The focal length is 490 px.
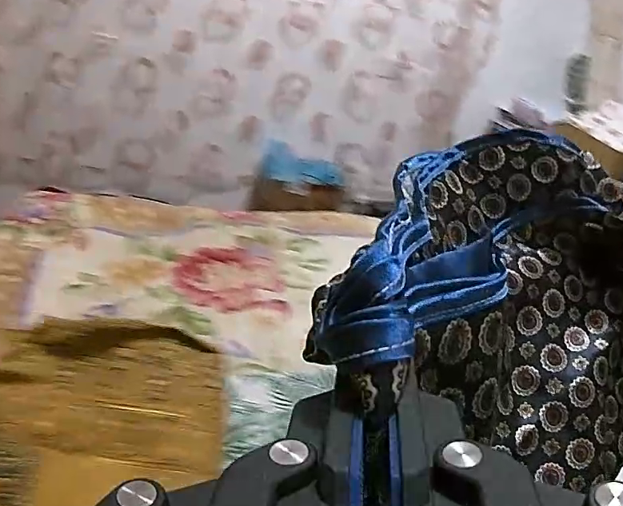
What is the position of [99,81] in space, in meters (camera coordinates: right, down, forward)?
(-0.841, -0.648, 1.725)

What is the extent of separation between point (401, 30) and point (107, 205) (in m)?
1.364

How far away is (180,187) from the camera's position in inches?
78.11

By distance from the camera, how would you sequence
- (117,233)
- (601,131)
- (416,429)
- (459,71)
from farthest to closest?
(459,71), (601,131), (117,233), (416,429)

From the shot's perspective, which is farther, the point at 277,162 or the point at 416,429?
the point at 277,162

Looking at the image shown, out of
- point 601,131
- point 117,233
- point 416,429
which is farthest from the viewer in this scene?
point 601,131

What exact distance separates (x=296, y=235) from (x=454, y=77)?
1198 mm

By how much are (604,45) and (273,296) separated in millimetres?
1847

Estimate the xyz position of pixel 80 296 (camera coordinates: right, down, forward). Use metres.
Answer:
(-0.446, 0.086, 0.879)

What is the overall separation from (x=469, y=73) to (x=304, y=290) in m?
1.477

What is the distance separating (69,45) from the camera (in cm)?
163.4

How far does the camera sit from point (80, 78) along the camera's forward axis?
5.578ft

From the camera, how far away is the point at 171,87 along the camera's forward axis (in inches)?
71.03

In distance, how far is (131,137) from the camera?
1851 mm

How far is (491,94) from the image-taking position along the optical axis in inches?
82.55

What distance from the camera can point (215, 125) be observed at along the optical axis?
1917mm

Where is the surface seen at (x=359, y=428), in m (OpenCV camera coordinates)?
(0.009, 0.034, 0.092)

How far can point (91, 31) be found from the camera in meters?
1.630

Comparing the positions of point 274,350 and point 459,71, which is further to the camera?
point 459,71

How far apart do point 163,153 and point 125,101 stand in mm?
261

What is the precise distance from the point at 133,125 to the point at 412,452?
1968 mm

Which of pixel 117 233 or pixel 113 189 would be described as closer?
pixel 117 233

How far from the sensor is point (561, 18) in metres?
1.975
